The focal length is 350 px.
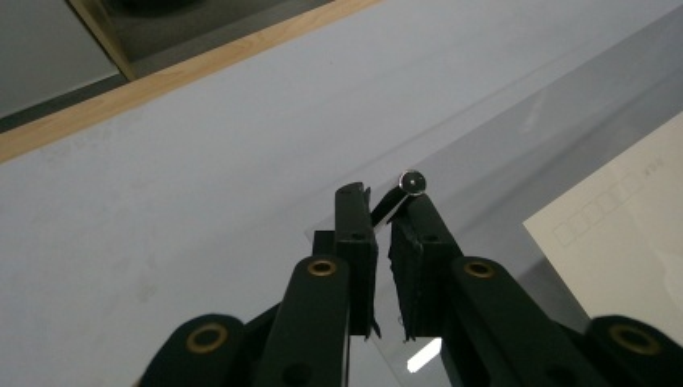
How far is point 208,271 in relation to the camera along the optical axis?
232mm

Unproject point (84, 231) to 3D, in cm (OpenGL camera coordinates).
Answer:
(-18.9, -2.8, -25.5)

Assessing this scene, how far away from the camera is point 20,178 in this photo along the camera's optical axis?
11.26 inches

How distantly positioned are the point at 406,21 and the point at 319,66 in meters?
0.11

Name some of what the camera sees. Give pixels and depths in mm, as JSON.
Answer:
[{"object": "small round metal stud", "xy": [413, 183], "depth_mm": 94}]

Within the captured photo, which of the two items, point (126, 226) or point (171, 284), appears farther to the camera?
point (126, 226)

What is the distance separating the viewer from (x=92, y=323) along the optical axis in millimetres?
218

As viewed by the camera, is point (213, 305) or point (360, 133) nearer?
point (213, 305)

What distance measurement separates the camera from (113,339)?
0.21 m

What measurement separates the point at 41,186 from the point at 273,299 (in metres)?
0.22

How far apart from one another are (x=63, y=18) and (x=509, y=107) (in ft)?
4.25

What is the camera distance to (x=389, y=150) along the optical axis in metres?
0.28

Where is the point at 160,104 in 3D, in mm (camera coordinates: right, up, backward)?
(-168, 83, -322)

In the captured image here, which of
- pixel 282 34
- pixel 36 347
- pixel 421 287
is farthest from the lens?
pixel 282 34

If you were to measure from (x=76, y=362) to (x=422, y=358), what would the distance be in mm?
204

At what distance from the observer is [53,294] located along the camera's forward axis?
0.756 feet

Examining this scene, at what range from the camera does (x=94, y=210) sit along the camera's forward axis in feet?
0.87

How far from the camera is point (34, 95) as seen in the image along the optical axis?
112.7cm
